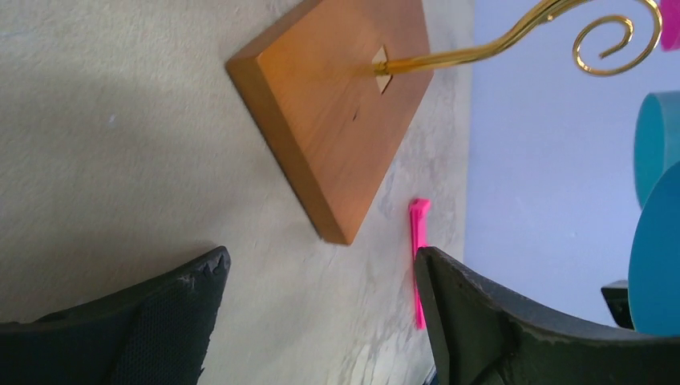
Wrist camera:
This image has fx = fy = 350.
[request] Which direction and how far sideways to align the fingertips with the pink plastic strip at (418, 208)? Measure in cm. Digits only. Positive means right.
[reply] 8.3
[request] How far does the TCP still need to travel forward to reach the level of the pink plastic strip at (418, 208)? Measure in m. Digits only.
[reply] 0.147
